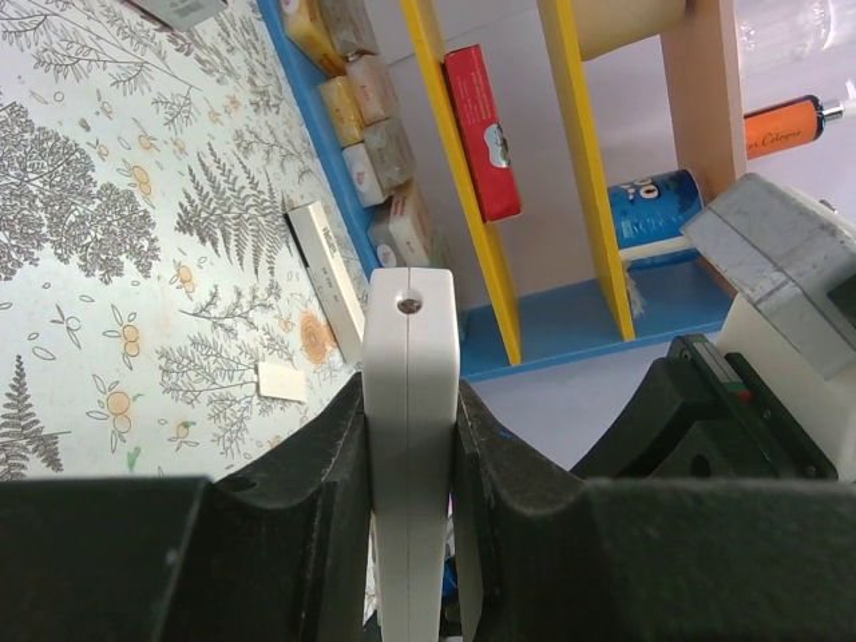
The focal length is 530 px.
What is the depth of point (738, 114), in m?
0.48
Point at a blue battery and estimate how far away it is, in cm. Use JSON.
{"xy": [652, 207], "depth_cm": 58.6}
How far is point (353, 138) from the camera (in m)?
0.58
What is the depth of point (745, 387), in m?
0.16
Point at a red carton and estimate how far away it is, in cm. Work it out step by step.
Pixel: (486, 147)
Endpoints: (459, 49), (504, 217)
Apparent size = √((504 − 459)² + (217 − 49)²) = 174 px
Physical size ≈ 18.2 cm
Depth = focal length × physical size / apparent size = 530 × 18.2 / 174 = 55.4 cm
